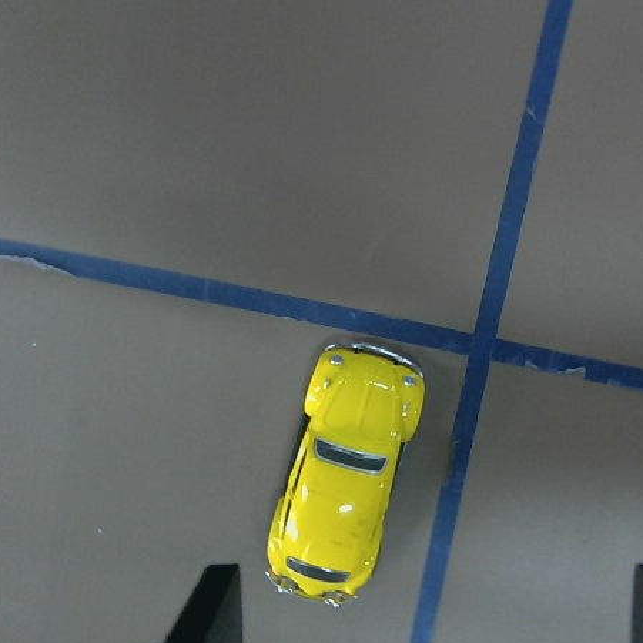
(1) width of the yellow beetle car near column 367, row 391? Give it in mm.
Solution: 39 mm
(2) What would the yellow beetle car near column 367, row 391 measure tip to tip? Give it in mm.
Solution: 105 mm
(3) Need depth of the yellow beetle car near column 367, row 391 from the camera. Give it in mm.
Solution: 254 mm
